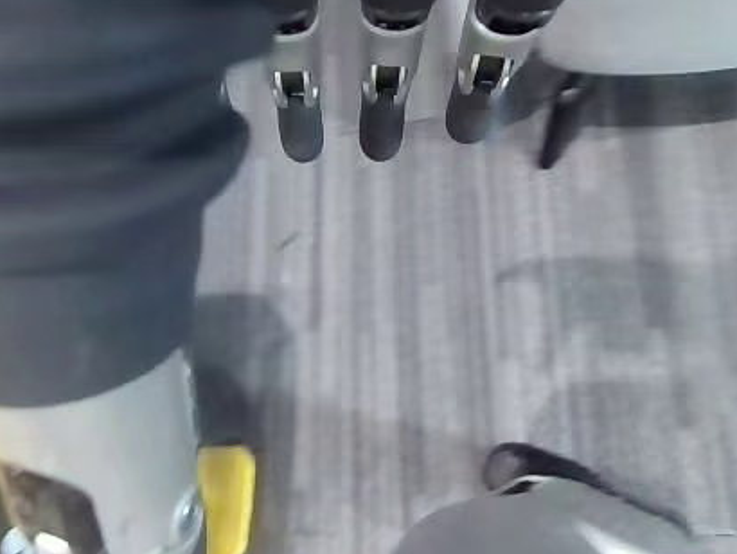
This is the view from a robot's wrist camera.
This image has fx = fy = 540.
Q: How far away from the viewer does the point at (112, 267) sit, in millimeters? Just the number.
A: 59
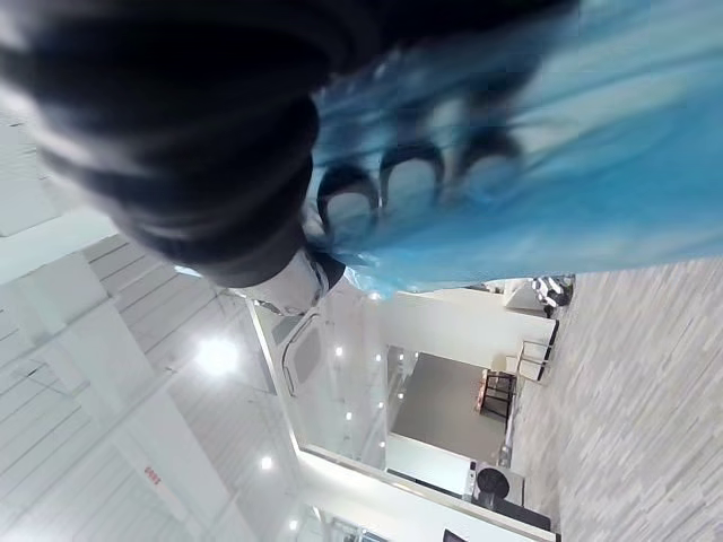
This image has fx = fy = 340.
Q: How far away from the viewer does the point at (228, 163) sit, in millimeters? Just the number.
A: 53
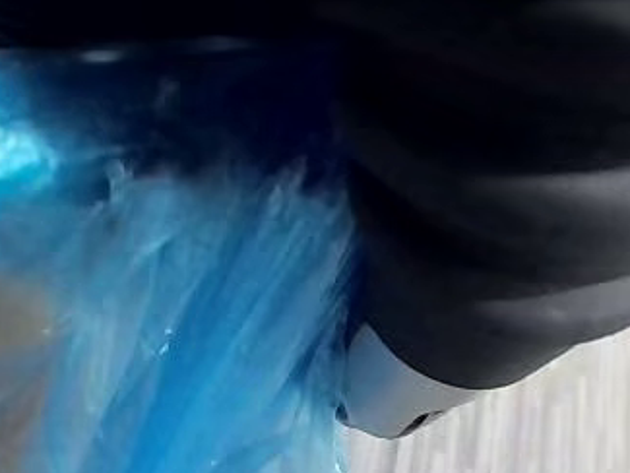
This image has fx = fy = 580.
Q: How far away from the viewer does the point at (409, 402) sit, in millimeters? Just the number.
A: 90
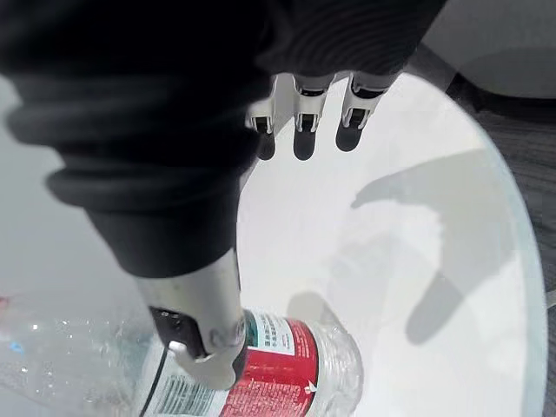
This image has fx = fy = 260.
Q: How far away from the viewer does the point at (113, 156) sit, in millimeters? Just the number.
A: 45
